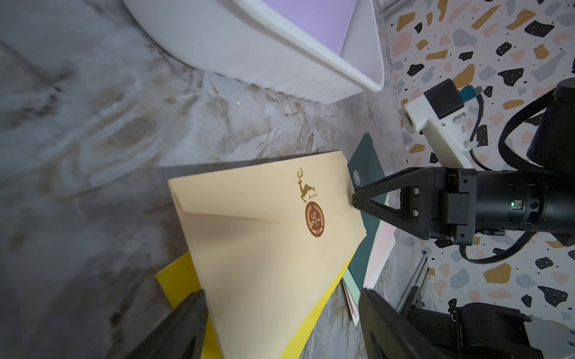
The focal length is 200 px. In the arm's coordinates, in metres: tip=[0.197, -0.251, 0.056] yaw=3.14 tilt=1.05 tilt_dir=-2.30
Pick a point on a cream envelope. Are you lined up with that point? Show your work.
Cream envelope: pixel (264, 245)
Spot straight below the gripper: (242, 290)
Gap right in the picture ~ 0.018 m
Gap up in the picture ~ 0.022 m
Picture right, in the arm's axes = (cos(yaw), sin(yaw)) = (cos(3.14), sin(3.14)) = (-1.000, 0.002)
Picture up, in the arm's axes = (-sin(yaw), cos(yaw)) = (-0.002, -1.000)
Move = gap right * picture right + gap up * picture up = 0.018 * (-1.000, 0.002) + 0.022 * (-0.002, -1.000) = (-0.018, -0.022) m
Goal = tip + move = (0.197, -0.251) + (-0.018, -0.022) = (0.179, -0.273) m
Length of the move = sqrt((-0.018)**2 + (-0.022)**2) = 0.028 m
Lined up (within 0.02 m)? 0.028 >= 0.02, so no
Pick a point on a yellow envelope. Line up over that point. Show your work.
Yellow envelope: pixel (177, 276)
Spot straight below the gripper: (242, 290)
Gap right in the picture ~ -0.032 m
Gap up in the picture ~ 0.009 m
Picture right, in the arm's axes = (cos(yaw), sin(yaw)) = (cos(3.14), sin(3.14)) = (-1.000, 0.002)
Picture up, in the arm's axes = (-sin(yaw), cos(yaw)) = (-0.002, -1.000)
Move = gap right * picture right + gap up * picture up = -0.032 * (-1.000, 0.002) + 0.009 * (-0.002, -1.000) = (0.032, -0.009) m
Goal = tip + move = (0.197, -0.251) + (0.032, -0.009) = (0.229, -0.260) m
Length of the move = sqrt(0.032**2 + (-0.009)**2) = 0.033 m
Lined up before moving (within 0.02 m)? 0.033 >= 0.02, so no
